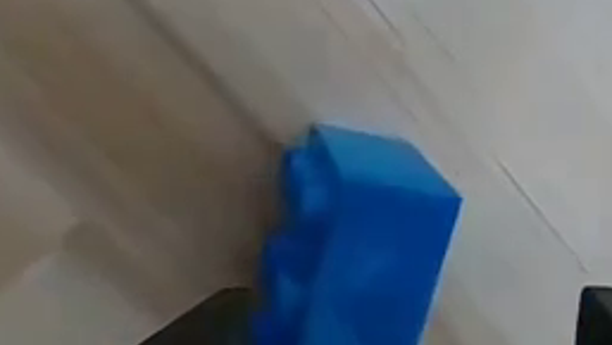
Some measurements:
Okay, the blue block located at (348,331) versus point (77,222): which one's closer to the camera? the blue block located at (348,331)
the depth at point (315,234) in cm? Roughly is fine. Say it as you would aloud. twelve centimetres
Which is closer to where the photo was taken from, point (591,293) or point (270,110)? point (591,293)
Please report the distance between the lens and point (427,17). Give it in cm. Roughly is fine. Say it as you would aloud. fourteen centimetres
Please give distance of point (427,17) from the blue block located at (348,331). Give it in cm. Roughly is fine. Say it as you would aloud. six centimetres
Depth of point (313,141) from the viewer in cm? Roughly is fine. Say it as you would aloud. fourteen centimetres
